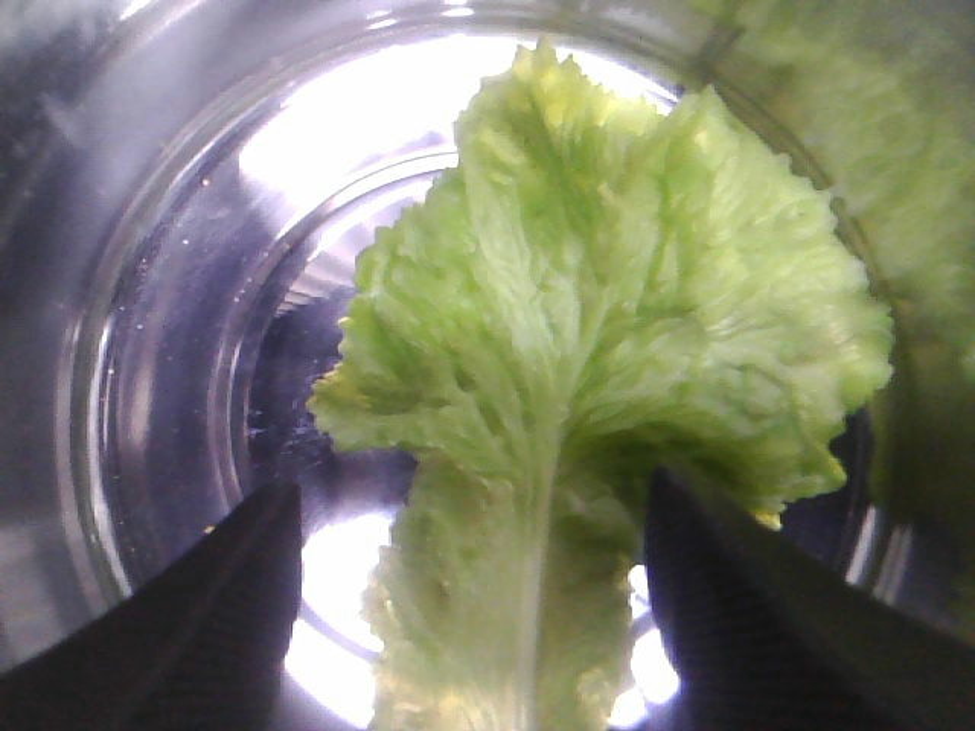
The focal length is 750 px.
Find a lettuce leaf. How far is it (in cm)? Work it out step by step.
Location: (608, 337)
Edges: (374, 597), (778, 156)
Apparent span = √((778 − 374)² + (597 − 156)²) = 598 px
Physical span ≈ 10.7 cm
Distance = focal length × physical span / apparent span = 750 × 10.7 / 598 = 13.4 cm
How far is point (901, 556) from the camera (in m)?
0.155
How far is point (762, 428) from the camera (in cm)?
12.9
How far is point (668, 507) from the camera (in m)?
0.109
